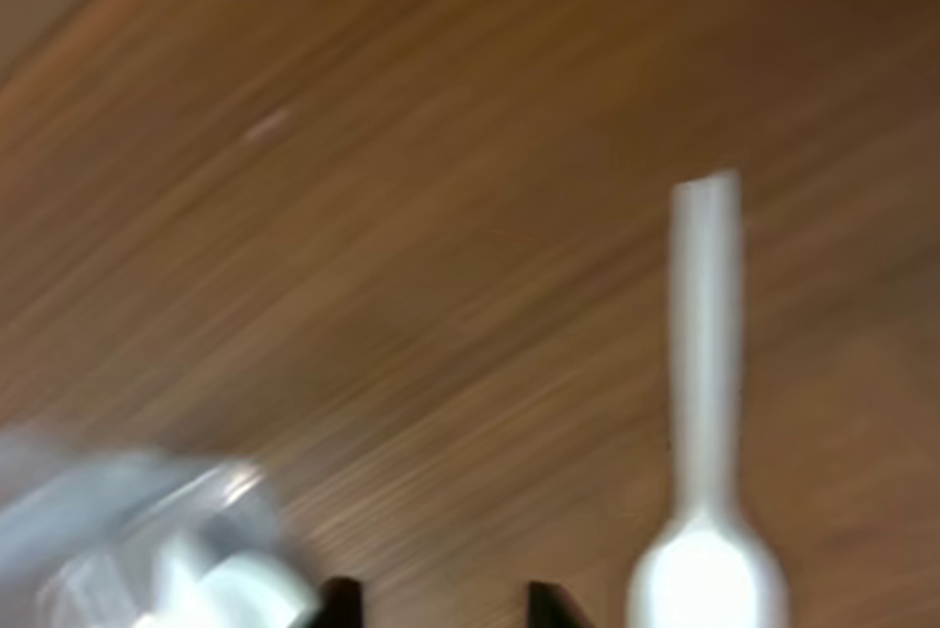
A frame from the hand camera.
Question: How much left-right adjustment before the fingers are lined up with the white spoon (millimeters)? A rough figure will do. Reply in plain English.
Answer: The lateral offset of the white spoon from the gripper fingertips is 78mm right.

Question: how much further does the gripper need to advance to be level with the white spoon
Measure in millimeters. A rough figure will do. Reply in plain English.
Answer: The forward offset of the white spoon from the gripper's fingertips along the gripper's pointing direction is 96mm.

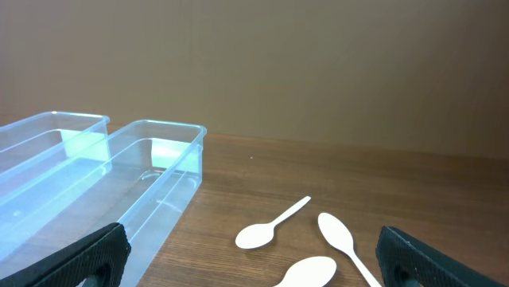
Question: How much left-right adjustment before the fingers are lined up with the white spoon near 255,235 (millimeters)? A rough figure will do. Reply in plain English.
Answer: The lateral offset of the white spoon near 255,235 from the gripper fingertips is 3mm right.

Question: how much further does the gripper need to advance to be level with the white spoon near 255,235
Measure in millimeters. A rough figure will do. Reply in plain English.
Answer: The forward offset of the white spoon near 255,235 from the gripper's fingertips along the gripper's pointing direction is 186mm.

